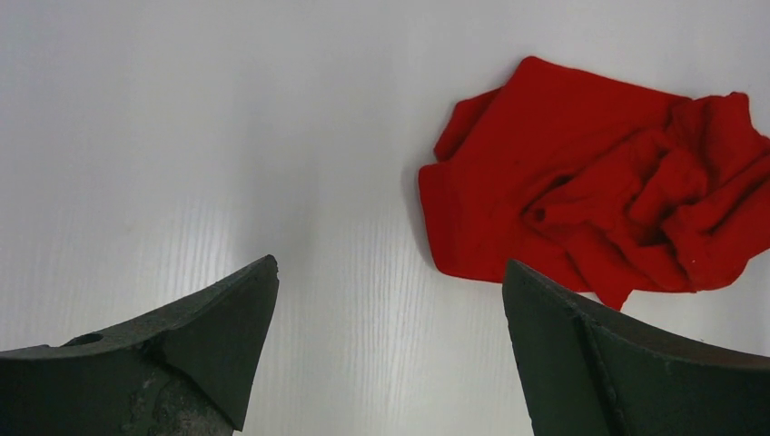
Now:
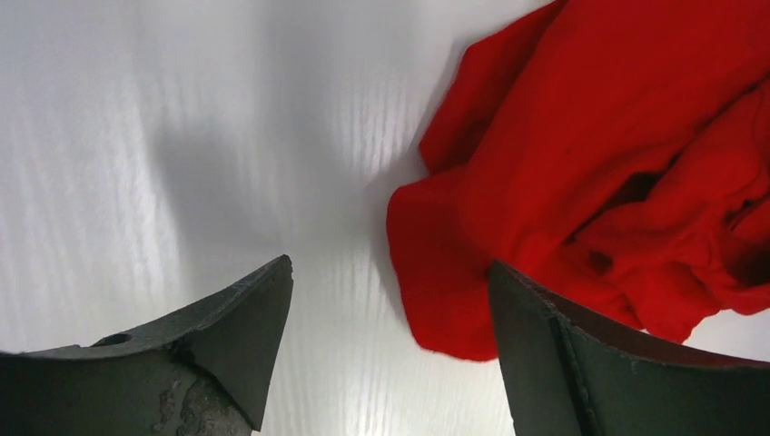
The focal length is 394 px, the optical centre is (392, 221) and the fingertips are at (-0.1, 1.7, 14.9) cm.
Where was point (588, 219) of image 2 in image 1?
[534, 202]
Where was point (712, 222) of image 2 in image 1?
[614, 210]
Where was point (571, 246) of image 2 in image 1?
[526, 214]
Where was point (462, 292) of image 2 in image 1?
[463, 232]
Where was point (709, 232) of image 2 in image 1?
[613, 215]
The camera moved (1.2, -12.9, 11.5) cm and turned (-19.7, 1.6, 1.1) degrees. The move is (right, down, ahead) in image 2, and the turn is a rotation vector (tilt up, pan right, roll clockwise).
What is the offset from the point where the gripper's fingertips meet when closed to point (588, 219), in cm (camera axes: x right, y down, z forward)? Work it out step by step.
Same point in image 1: (534, 202)
Lens distortion: small
With the camera's turn undone = (534, 202) rotated by (19.7, -1.6, -1.1) degrees = (531, 56)
Shift in y = 56 - 219 = -163 px
Pixels from centre = 56 - 221 = -165 px
Depth = (focal length * move down - pixels from centre * move ahead) / shift = (394 * (-12.9) - (-165) * 11.5) / (-163) = (-5082.6 - (-1897.5)) / (-163) = -3185.1 / (-163) = 19.5 cm
Right of the camera = (x - centre x) * depth / focal length = (588 - 392) * 19.5 / 394 = 9.7 cm
Down from the camera = (y - centre y) * depth / focal length = (219 - 221) * 19.5 / 394 = -0.1 cm
Offset = (right, down, depth) - fingertips = (9.7, -0.1, 19.5) - (-0.1, 1.7, 14.9) = (9.8, -1.8, 4.6) cm
Would closing now pinch that exact spot? no
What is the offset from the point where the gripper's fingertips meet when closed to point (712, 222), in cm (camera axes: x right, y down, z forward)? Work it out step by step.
Same point in image 1: (614, 210)
Lens distortion: small
With the camera's turn undone = (614, 210) rotated by (19.7, -1.6, -1.1) degrees = (614, 64)
Shift in y = 64 - 222 = -158 px
Pixels from centre = 64 - 221 = -157 px
Depth = (focal length * move down - pixels from centre * move ahead) / shift = (394 * (-12.9) - (-157) * 11.5) / (-158) = (-5082.6 - (-1805.5)) / (-158) = -3277.1 / (-158) = 20.7 cm
Right of the camera: about 17.1 cm
Down from the camera: about 0.0 cm
Offset = (right, down, depth) - fingertips = (17.1, 0.0, 20.7) - (-0.1, 1.7, 14.9) = (17.2, -1.7, 5.8) cm
Would closing now pinch that exact spot? no
